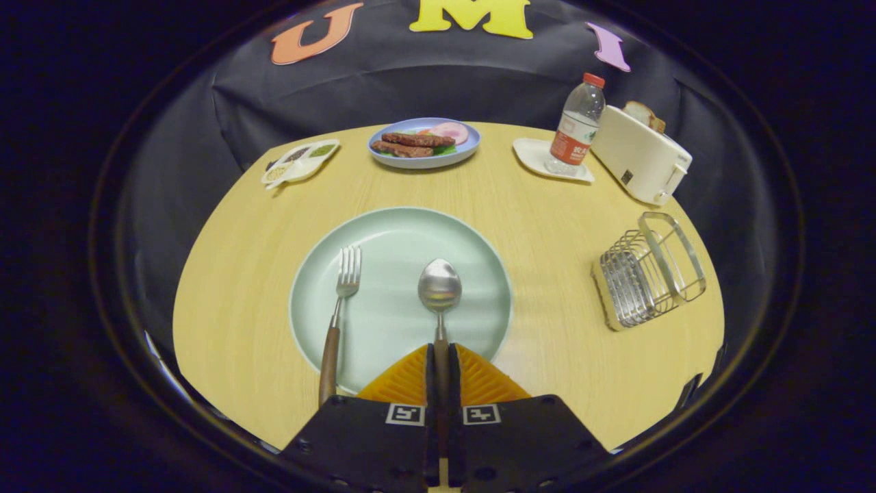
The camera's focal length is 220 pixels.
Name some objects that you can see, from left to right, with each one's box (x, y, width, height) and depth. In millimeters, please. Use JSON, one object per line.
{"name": "white divided sauce dish", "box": [261, 139, 79, 51], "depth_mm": 327}
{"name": "light green plate", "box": [289, 207, 223, 186], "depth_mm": 187}
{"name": "fork with brown handle", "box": [319, 246, 42, 160], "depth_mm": 202}
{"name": "blue oval plate", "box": [367, 117, 114, 52], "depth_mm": 306}
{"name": "pink ham slice", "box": [429, 122, 39, 23], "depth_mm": 380}
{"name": "plastic water bottle", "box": [545, 73, 60, 103], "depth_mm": 220}

